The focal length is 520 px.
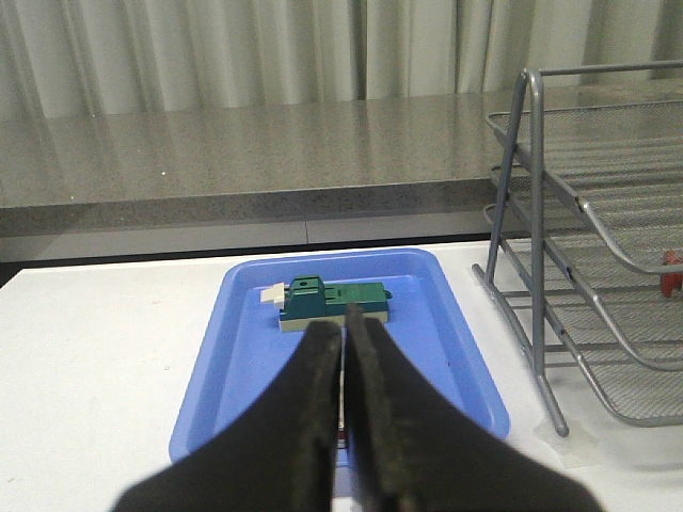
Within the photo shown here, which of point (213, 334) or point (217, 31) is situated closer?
point (213, 334)

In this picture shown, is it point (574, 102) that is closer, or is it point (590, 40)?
point (574, 102)

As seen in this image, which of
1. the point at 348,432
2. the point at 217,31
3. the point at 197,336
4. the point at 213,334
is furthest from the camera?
the point at 217,31

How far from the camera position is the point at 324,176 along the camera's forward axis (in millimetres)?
753

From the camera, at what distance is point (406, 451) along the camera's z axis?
6.6cm

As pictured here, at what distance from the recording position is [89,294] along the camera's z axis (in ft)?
2.21

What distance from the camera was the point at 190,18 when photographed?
47.35 inches

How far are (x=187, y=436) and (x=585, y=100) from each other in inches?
39.96

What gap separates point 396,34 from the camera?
3.969 ft

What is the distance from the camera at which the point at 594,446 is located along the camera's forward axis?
41.0 cm

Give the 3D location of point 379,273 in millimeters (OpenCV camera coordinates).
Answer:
(47, 52, 661)

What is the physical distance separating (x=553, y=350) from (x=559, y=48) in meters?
0.95

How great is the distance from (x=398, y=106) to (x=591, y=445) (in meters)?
0.87

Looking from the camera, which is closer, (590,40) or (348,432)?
(348,432)

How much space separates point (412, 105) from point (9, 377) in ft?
2.97

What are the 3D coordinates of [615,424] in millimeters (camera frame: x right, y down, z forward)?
(223, 157, 431)

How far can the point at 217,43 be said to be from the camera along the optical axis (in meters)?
1.18

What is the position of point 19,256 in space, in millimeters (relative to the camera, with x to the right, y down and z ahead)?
(-462, 35, 756)

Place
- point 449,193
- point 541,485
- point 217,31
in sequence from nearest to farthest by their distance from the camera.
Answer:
point 541,485 → point 449,193 → point 217,31

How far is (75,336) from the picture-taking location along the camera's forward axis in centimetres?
59.4

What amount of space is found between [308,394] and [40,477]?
0.44 metres

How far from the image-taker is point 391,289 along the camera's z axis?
632 mm

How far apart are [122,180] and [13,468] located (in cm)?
45.8
